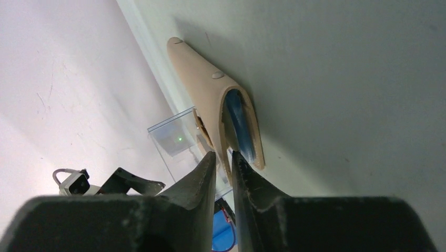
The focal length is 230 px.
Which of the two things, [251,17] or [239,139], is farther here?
[239,139]

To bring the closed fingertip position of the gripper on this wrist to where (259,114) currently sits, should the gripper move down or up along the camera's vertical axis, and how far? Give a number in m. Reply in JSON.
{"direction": "up", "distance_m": 0.024}

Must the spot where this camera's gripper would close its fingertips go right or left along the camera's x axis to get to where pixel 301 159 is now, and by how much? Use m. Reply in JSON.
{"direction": "right", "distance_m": 0.036}

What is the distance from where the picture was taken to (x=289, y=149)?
0.11m

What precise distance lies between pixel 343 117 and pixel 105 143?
878 millimetres

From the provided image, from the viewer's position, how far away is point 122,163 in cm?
86.4

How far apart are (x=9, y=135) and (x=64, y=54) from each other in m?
0.30

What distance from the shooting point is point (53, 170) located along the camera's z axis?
2.518ft

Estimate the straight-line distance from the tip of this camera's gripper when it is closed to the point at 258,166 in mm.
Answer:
25

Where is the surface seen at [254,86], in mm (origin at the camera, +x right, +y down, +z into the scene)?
(14, -20, 110)

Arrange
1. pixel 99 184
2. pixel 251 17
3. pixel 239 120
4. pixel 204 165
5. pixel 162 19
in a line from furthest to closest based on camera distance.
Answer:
pixel 99 184 > pixel 162 19 > pixel 239 120 > pixel 204 165 > pixel 251 17

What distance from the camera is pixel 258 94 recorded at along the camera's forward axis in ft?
0.36

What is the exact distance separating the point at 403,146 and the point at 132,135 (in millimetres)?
877

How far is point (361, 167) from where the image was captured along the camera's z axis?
0.228 feet

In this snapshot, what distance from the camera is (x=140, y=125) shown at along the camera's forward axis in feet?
2.75

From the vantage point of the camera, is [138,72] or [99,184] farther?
[99,184]

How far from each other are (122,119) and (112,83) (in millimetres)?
132

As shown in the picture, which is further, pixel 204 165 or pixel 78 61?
pixel 78 61

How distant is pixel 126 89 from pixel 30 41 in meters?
0.27

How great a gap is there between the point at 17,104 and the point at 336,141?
2.845 feet

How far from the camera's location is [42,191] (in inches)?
30.74

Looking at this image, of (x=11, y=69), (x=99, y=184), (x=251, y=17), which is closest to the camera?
(x=251, y=17)

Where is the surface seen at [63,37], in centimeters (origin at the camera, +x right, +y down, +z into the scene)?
(-46.1, -25.6, 63.8)

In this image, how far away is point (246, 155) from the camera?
0.14 metres

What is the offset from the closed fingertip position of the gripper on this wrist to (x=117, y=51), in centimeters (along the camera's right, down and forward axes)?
(-33.9, -25.6, 56.1)

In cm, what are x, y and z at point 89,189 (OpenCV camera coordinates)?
(-28.3, 13.0, 46.9)

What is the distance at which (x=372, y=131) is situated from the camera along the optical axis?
5.9cm
